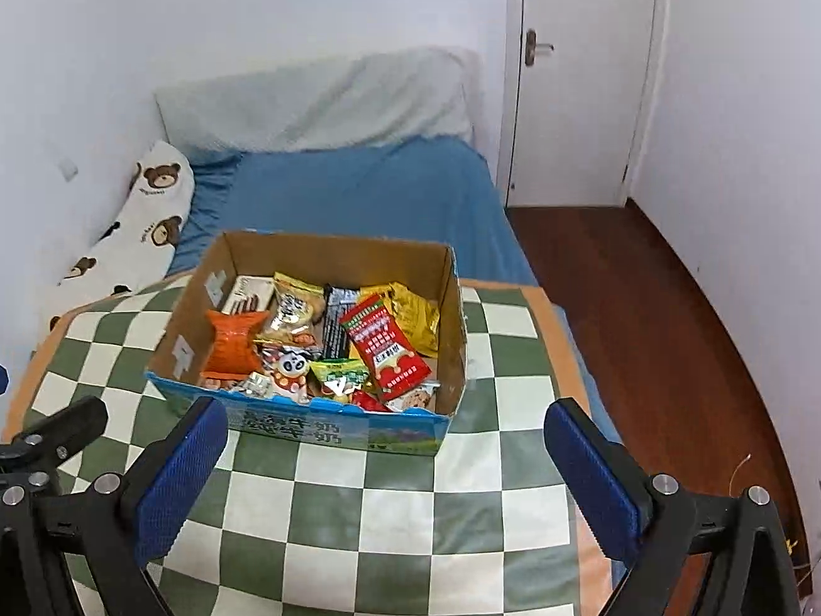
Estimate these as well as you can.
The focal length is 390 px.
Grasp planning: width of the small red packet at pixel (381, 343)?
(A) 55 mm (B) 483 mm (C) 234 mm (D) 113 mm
(A) 55 mm

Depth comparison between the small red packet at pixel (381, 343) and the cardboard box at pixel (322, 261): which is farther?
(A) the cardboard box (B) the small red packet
(A) the cardboard box

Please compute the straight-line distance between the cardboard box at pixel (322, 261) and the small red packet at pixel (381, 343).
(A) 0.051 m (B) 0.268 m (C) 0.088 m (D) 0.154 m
(D) 0.154 m

